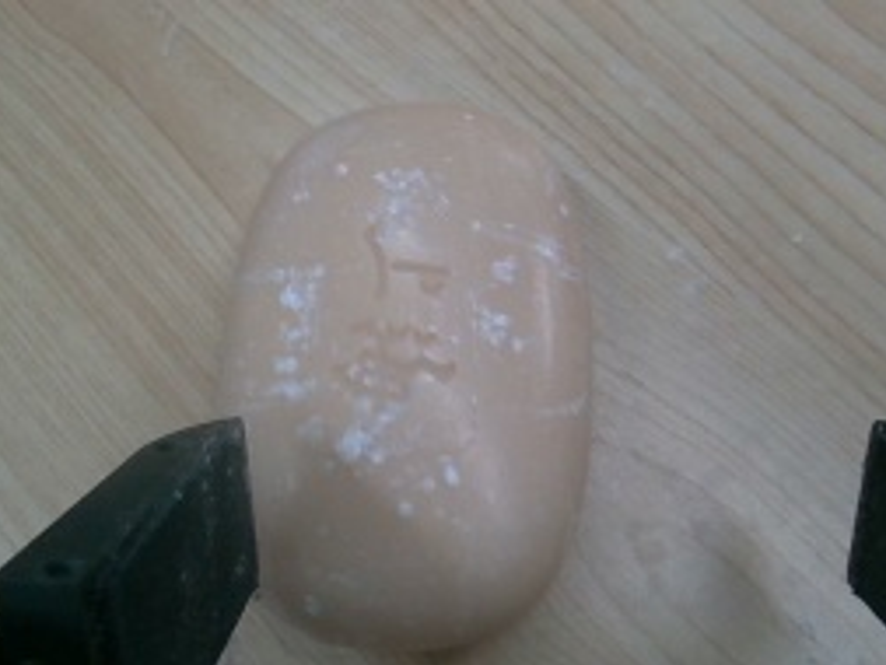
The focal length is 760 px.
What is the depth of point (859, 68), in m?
0.155
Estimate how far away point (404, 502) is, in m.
0.103
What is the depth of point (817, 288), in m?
0.139
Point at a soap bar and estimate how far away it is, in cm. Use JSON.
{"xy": [407, 362], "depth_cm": 10.8}
